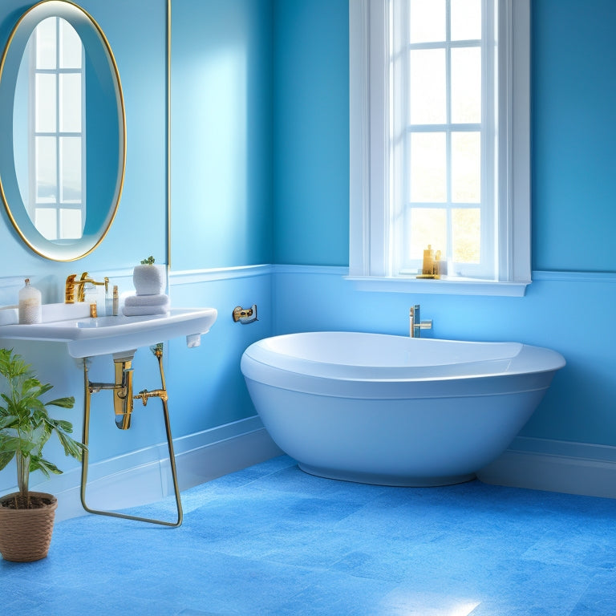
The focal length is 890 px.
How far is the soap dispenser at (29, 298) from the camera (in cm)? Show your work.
Opposite edges: (27, 278), (27, 324)
True size ≈ 15.6 cm
Apparent size = 324 - 278 = 46 px
Distance = focal length × true size / apparent size = 890 × 15.6 / 46 = 301.8 cm
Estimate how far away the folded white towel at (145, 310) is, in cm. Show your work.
Opposite edges: (122, 312), (169, 310)
True size ≈ 17.3 cm
Apparent size = √((169 - 122)² + (312 - 310)²) = 47 px
Distance = focal length × true size / apparent size = 890 × 17.3 / 47 = 327.6 cm
